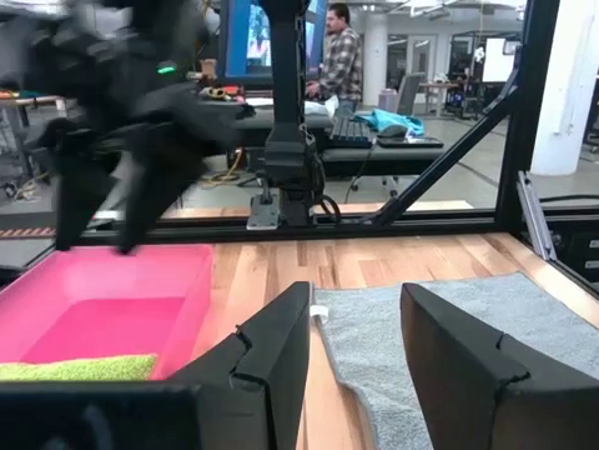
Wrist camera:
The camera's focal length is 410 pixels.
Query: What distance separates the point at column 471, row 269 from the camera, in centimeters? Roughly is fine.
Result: 56 centimeters
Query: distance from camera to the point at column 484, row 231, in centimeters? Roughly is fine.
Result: 67 centimeters
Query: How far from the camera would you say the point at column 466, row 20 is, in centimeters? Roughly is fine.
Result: 428 centimeters
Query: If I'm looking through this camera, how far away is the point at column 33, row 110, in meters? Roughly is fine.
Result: 4.18 meters
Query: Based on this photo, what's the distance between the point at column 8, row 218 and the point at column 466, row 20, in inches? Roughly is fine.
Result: 184 inches
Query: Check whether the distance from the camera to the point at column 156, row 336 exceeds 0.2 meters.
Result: yes
